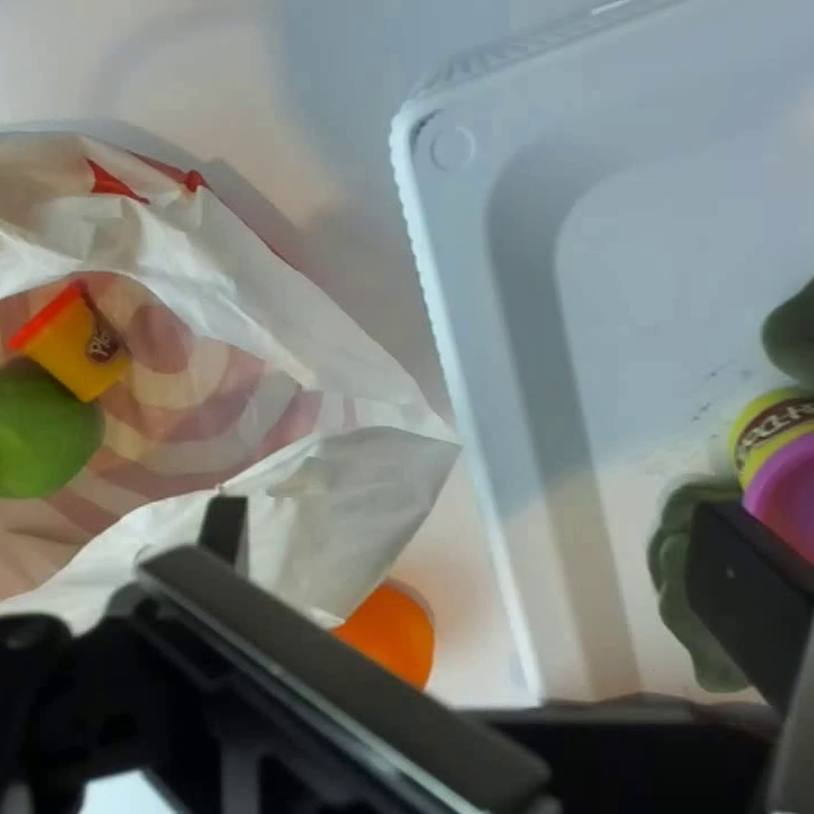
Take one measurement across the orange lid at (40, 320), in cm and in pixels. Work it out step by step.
Real span ≈ 5.3 cm
Edges: (10, 346), (82, 287)
Apparent span = √((82 - 10)² + (346 - 287)²) = 93 px
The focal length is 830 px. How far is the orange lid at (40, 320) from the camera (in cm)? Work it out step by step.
Distance = focal length × real span / apparent span = 830 × 5.3 / 93 = 47.3 cm
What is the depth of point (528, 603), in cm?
32.3
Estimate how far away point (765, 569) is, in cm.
13.6
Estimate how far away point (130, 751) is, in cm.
11.1
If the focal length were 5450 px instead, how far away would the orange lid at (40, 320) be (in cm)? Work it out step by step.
Distance = focal length × real span / apparent span = 5450 × 5.3 / 93 = 310.6 cm
